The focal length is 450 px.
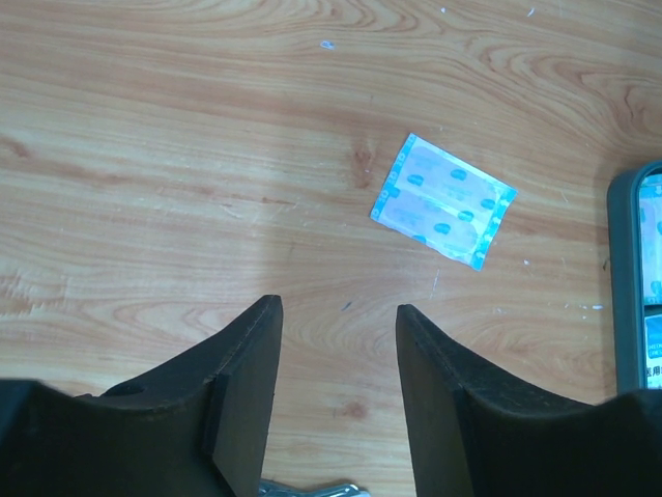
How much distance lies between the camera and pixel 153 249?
0.285 meters

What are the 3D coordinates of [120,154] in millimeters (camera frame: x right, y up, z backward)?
(-130, 58, -278)

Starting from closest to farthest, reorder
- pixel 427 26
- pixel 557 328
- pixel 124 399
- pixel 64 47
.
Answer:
pixel 124 399 → pixel 64 47 → pixel 427 26 → pixel 557 328

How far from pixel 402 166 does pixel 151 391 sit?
0.840 feet

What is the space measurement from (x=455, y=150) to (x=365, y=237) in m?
0.086

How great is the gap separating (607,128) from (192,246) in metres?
0.306

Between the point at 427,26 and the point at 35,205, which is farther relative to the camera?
the point at 427,26

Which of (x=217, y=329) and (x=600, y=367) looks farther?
(x=600, y=367)

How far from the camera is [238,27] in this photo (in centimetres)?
28.2

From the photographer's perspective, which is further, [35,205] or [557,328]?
[557,328]

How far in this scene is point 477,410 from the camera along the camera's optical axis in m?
0.061

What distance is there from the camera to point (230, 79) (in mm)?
283

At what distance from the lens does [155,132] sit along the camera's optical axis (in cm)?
28.0

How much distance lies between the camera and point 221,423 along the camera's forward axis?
0.075m

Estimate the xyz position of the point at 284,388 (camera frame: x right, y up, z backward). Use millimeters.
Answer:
(-32, -95, -304)

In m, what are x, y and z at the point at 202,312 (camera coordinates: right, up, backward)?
(-0.084, -0.042, -0.293)

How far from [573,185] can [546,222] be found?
0.112ft

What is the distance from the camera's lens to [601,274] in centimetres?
33.1

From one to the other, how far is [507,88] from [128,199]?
0.263m

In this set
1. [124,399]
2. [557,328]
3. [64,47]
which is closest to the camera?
[124,399]

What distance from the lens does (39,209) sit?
27.4cm

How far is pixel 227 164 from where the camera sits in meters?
0.287

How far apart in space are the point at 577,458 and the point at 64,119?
1.021ft
